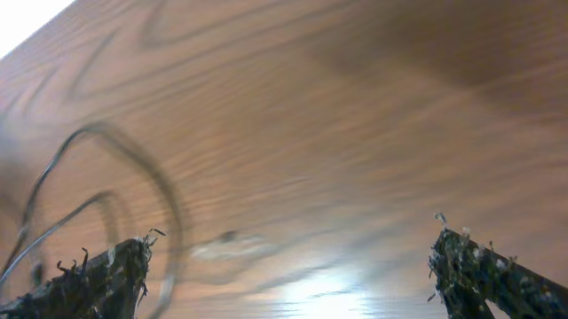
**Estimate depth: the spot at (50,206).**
0.366 m.

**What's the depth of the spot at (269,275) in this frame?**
0.232 m.

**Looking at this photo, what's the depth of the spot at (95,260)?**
0.076 m.

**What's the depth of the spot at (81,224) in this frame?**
0.338 m.

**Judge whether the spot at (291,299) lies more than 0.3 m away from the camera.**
Nope.

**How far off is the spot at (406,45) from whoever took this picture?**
0.185 m.

